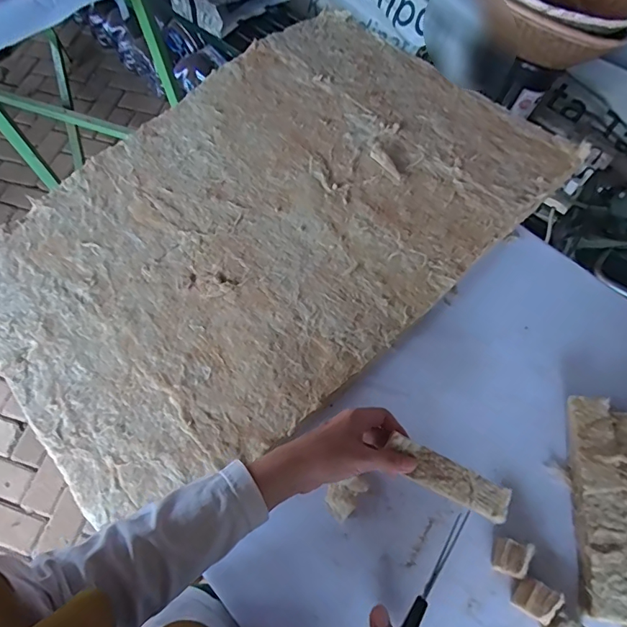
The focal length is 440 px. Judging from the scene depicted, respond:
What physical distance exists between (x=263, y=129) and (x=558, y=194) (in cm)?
81.1

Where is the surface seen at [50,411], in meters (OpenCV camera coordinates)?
(-0.315, 0.117, 0.512)

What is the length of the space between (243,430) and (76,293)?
297 mm

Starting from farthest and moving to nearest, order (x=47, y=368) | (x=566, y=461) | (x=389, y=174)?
(x=389, y=174), (x=47, y=368), (x=566, y=461)

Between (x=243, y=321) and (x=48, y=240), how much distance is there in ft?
1.038

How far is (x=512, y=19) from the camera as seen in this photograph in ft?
3.311

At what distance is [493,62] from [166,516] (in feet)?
4.116

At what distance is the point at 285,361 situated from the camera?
1.735 feet

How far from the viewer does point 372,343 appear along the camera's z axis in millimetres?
531

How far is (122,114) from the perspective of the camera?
218.7 centimetres

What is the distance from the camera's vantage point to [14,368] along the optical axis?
0.540 meters

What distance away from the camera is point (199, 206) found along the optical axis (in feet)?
2.094

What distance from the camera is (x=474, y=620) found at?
432 mm

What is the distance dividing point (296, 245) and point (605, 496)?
0.455m

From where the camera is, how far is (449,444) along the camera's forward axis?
19.99 inches

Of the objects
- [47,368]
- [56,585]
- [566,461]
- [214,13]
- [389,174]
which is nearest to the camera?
[56,585]

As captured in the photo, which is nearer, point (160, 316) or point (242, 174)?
point (160, 316)

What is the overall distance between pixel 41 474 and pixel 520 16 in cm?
167.4

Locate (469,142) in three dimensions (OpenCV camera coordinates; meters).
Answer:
(0.233, -0.255, 0.666)

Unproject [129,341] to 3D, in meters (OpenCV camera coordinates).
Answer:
(-0.233, 0.036, 0.546)

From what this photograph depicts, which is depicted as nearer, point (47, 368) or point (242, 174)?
point (47, 368)

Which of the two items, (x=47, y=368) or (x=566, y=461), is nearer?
(x=566, y=461)

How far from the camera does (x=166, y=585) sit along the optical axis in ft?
1.065
